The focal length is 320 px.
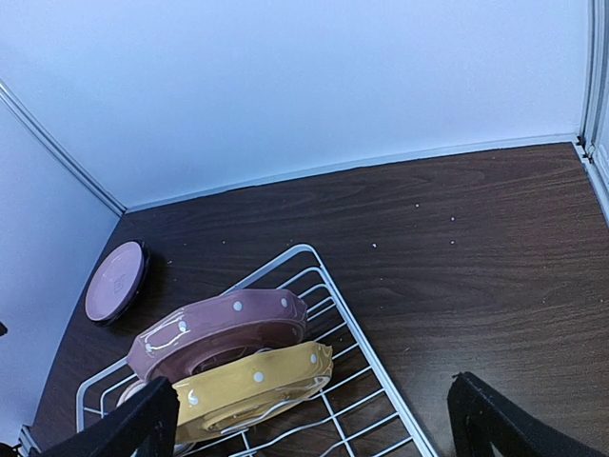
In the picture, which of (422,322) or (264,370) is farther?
(422,322)

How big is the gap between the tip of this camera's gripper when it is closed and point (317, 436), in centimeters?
27.7

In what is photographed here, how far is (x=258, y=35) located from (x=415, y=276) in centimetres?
40.3

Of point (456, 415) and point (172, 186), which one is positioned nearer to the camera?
point (456, 415)

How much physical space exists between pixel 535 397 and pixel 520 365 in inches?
1.56

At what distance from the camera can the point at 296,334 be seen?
0.300 meters

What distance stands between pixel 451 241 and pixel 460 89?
226mm

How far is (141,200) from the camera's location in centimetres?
84.5

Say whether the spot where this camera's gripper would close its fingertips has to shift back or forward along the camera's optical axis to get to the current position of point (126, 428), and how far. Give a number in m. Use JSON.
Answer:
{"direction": "back", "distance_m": 0.031}

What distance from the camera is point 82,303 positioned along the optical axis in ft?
2.268

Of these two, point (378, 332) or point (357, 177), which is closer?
point (378, 332)

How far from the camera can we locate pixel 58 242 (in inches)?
27.97

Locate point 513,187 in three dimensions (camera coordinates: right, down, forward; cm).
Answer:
(28.6, -5.5, 38.8)

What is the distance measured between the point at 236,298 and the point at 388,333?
7.65 inches

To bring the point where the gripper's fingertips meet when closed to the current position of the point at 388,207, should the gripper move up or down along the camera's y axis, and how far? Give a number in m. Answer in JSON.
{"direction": "up", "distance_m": 0.083}

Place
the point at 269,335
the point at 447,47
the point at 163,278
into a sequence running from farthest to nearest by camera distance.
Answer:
the point at 163,278 > the point at 447,47 > the point at 269,335

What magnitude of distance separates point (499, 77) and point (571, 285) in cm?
29.9

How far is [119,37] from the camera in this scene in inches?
17.38

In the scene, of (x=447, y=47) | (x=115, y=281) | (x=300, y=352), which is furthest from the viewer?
(x=115, y=281)

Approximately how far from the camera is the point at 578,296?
0.879ft

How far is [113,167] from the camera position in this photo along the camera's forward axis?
744 mm

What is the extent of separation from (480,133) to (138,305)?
705 mm

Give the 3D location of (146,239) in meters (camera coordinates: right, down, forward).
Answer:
(-0.393, 0.031, 0.711)

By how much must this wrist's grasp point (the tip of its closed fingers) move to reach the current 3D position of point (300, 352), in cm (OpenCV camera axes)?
(-0.8, 3.9, 13.6)

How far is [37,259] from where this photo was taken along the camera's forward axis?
647 millimetres

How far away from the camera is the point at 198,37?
1.415 ft

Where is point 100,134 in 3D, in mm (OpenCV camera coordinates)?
(-511, -225, 655)
